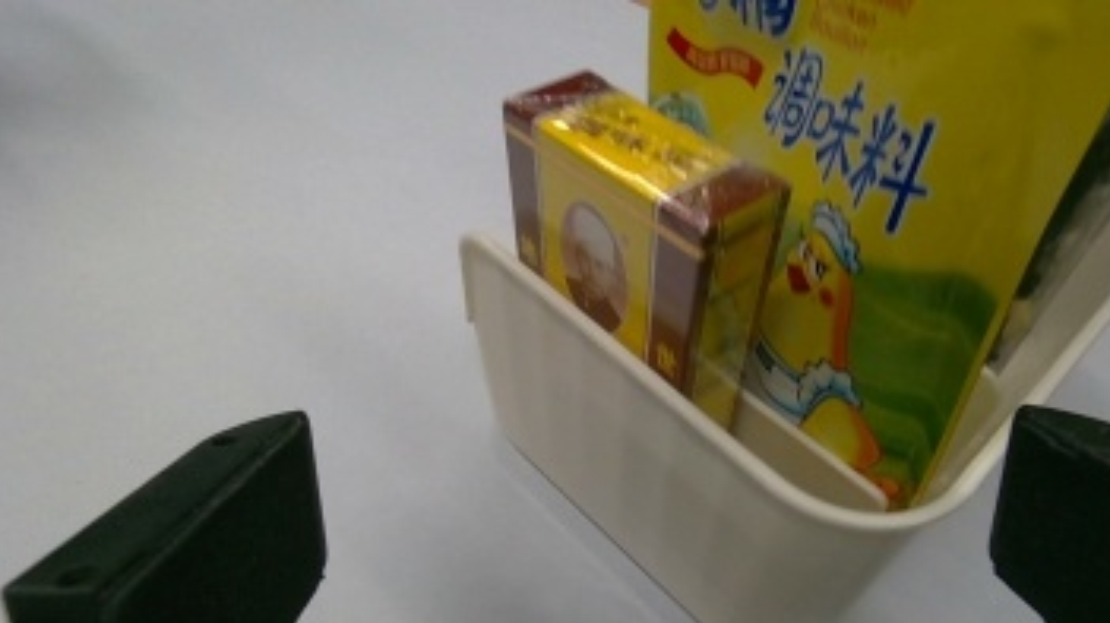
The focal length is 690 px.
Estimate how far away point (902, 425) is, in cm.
14.0
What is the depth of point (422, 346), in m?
0.268
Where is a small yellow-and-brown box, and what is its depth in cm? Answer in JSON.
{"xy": [646, 213], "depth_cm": 13.4}
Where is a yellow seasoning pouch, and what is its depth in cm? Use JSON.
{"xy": [918, 105], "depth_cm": 11.3}
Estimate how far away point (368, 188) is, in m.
0.339
